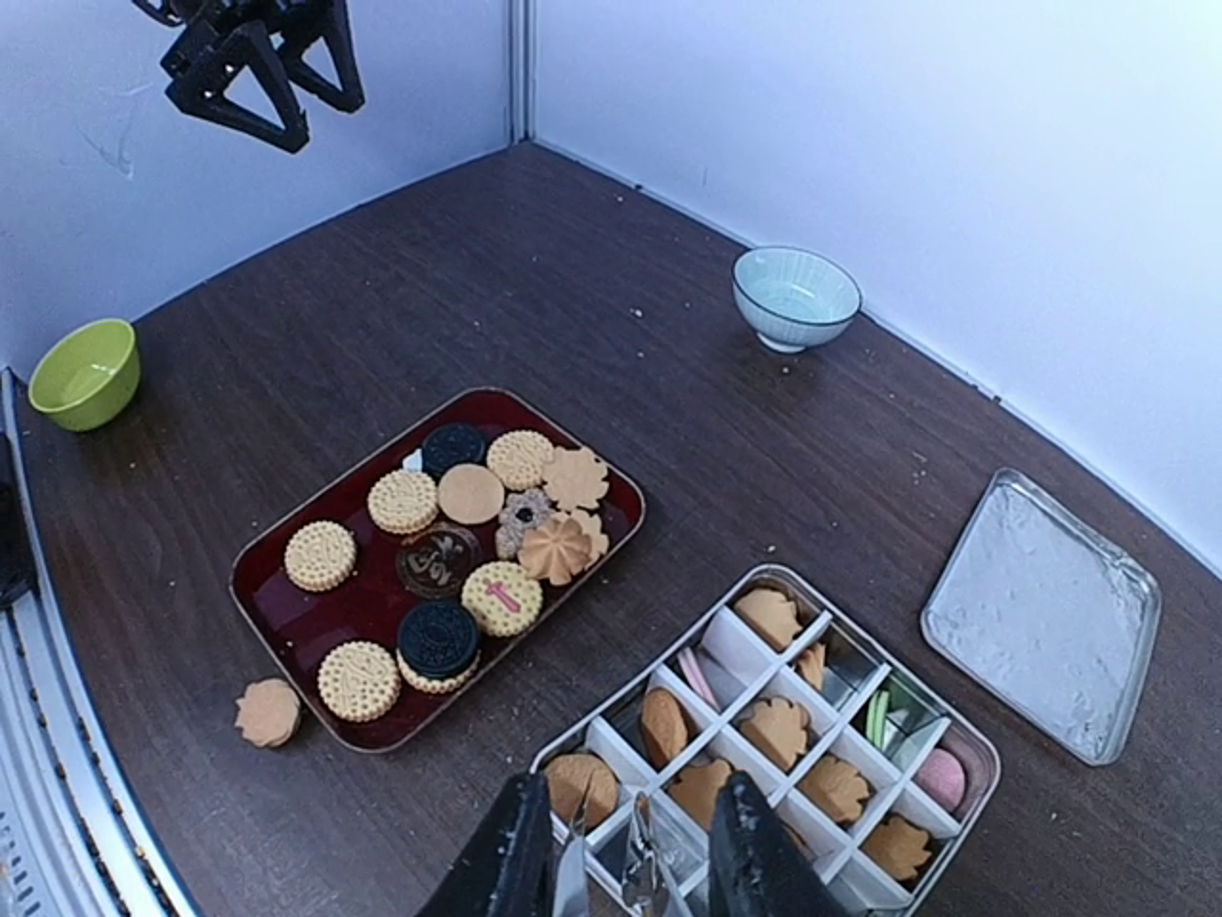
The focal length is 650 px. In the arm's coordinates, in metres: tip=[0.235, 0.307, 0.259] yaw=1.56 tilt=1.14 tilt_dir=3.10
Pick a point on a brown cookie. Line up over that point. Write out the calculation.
Brown cookie: pixel (569, 772)
Where the gripper would land: (595, 889)
Gap right in the image: about -0.014 m
Gap up in the image: about 0.055 m
Image right, in the arm's axes = (cos(yaw), sin(yaw)) = (cos(1.56), sin(1.56)) = (0.011, 1.000)
Image up, in the arm's axes = (-sin(yaw), cos(yaw)) = (-1.000, 0.011)
Move = gap right * image right + gap up * image up = -0.014 * (0.011, 1.000) + 0.055 * (-1.000, 0.011) = (-0.055, -0.013) m
Goal = tip + move = (0.235, 0.307) + (-0.055, -0.013) = (0.180, 0.294) m
Distance to move = sqrt((-0.055)^2 + (-0.013)^2) = 0.057 m
Already lined up (within 0.02 m)? 0.057 >= 0.02, so no
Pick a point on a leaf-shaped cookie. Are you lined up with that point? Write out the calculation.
Leaf-shaped cookie: pixel (833, 784)
Where the gripper would land: (595, 889)
Gap right in the image: about 0.119 m
Gap up in the image: about 0.046 m
Image right, in the arm's axes = (cos(yaw), sin(yaw)) = (cos(1.56), sin(1.56)) = (0.011, 1.000)
Image up, in the arm's axes = (-sin(yaw), cos(yaw)) = (-1.000, 0.011)
Move = gap right * image right + gap up * image up = 0.119 * (0.011, 1.000) + 0.046 * (-1.000, 0.011) = (-0.045, 0.120) m
Goal = tip + move = (0.235, 0.307) + (-0.045, 0.120) = (0.190, 0.427) m
Distance to move = sqrt((-0.045)^2 + 0.120^2) = 0.128 m
Lined up (within 0.02 m)? 0.128 >= 0.02, so no
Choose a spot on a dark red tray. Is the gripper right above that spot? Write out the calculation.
Dark red tray: pixel (298, 625)
Where the gripper would land: (595, 889)
Gap right in the image: about -0.184 m
Gap up in the image: about 0.137 m
Image right, in the arm's axes = (cos(yaw), sin(yaw)) = (cos(1.56), sin(1.56)) = (0.011, 1.000)
Image up, in the arm's axes = (-sin(yaw), cos(yaw)) = (-1.000, 0.011)
Move = gap right * image right + gap up * image up = -0.184 * (0.011, 1.000) + 0.137 * (-1.000, 0.011) = (-0.139, -0.182) m
Goal = tip + move = (0.235, 0.307) + (-0.139, -0.182) = (0.096, 0.125) m
Distance to move = sqrt((-0.139)^2 + (-0.182)^2) = 0.229 m
Lined up (within 0.02 m)? 0.229 >= 0.02, so no
